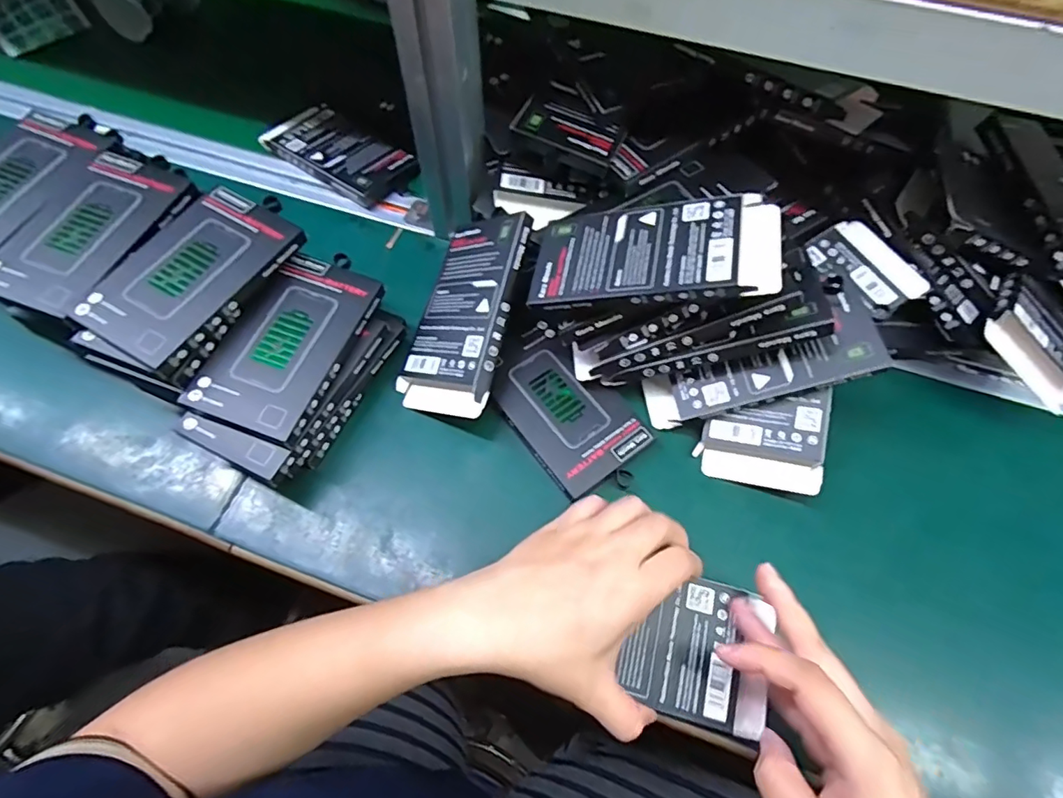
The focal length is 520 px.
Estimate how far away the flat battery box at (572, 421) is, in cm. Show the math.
Edge pixels: (516, 356), (612, 472)
True size ≈ 11.1 cm
Size in pixels = √((612 - 516)² + (472 - 356)²) = 151 px
Depth = focal length × true size / size in pixels = 520 × 11.1 / 151 = 38.2 cm
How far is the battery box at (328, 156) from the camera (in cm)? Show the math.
Edge pixels: (285, 121), (405, 189)
True size ≈ 13.5 cm
Size in pixels = √((405 - 285)² + (189 - 121)²) = 138 px
Depth = focal length × true size / size in pixels = 520 × 13.5 / 138 = 50.9 cm
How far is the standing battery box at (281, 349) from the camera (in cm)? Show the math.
Edge pixels: (349, 270), (234, 426)
True size ≈ 13.3 cm
Size in pixels = √((349 - 234)² + (426 - 270)²) = 194 px
Depth = focal length × true size / size in pixels = 520 × 13.3 / 194 = 35.6 cm
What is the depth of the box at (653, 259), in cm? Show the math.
Edge pixels: (537, 259), (782, 244)
True size ≈ 16.0 cm
Size in pixels = √((782 - 537)² + (259 - 244)²) = 245 px
Depth = focal length × true size / size in pixels = 520 × 16.0 / 245 = 34.0 cm
